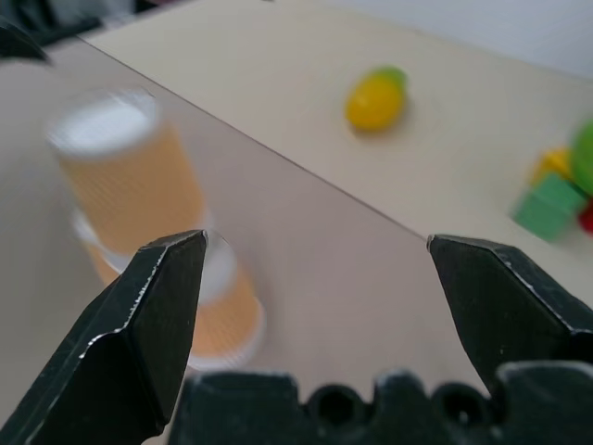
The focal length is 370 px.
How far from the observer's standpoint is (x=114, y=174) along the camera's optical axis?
0.558 feet

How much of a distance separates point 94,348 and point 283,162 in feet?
1.259

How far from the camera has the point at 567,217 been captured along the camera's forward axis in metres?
0.306

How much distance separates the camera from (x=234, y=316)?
246mm

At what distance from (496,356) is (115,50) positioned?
759 millimetres

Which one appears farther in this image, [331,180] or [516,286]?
[331,180]

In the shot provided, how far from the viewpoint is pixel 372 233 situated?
349mm

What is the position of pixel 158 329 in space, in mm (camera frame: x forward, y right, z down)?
(65, -24, 19)

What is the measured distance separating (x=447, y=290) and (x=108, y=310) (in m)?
0.077

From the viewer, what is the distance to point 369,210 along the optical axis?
0.371 m

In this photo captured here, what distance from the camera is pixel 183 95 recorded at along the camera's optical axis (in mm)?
540

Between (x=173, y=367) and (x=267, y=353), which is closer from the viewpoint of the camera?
(x=173, y=367)

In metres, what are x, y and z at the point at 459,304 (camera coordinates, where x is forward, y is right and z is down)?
(0.086, 0.039, 0.019)

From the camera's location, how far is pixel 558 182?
0.319m

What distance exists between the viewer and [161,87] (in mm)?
561

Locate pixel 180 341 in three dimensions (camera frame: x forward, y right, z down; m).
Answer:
(0.074, -0.023, 0.024)

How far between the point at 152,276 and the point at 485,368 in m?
0.069

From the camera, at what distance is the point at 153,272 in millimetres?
67

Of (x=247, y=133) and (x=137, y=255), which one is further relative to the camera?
(x=247, y=133)

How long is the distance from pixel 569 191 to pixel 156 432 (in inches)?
14.45

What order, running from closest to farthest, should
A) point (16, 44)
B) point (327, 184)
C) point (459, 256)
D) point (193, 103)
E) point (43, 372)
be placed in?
point (43, 372)
point (459, 256)
point (16, 44)
point (327, 184)
point (193, 103)

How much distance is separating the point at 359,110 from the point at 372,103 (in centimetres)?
1.7

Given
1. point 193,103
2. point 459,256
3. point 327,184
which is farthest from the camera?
point 193,103
